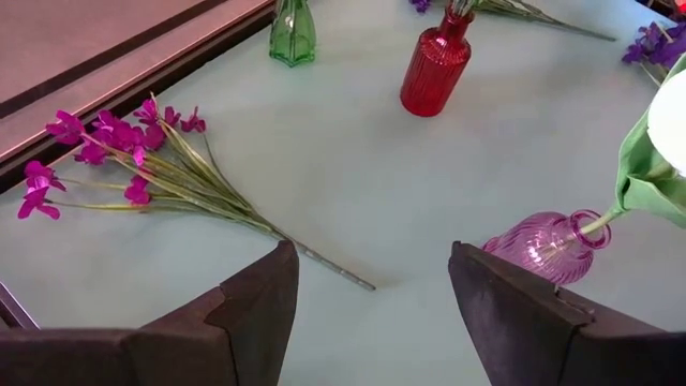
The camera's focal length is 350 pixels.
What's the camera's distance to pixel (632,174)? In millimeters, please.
~141 millimeters

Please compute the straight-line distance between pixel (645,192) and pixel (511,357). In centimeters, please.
~10.7 centimeters

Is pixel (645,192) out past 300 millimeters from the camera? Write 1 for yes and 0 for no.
0

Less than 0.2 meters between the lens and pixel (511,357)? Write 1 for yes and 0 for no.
1

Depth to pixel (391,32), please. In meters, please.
~0.495 meters

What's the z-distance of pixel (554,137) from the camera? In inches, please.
~17.5 inches

